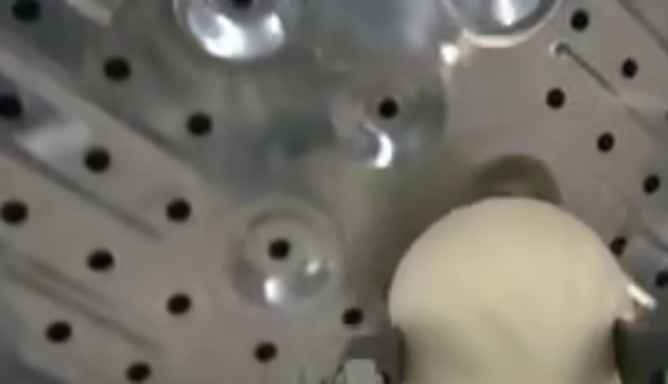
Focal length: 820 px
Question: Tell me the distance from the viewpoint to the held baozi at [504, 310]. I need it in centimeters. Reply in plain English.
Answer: Along the camera's viewing axis, the held baozi at [504, 310] is 22.0 centimeters out.

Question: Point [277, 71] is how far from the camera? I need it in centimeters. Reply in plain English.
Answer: Point [277, 71] appears at a camera distance of 23.0 centimeters.

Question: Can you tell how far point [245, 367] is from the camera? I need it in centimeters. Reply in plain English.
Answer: Point [245, 367] is at a depth of 25.6 centimeters.

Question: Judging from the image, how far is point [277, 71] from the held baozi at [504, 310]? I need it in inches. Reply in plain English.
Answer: The distance from point [277, 71] to the held baozi at [504, 310] is 3.5 inches.

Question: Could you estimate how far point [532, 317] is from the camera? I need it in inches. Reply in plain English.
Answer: From the lens, point [532, 317] is about 8.6 inches away.

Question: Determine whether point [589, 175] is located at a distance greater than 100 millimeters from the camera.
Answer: yes

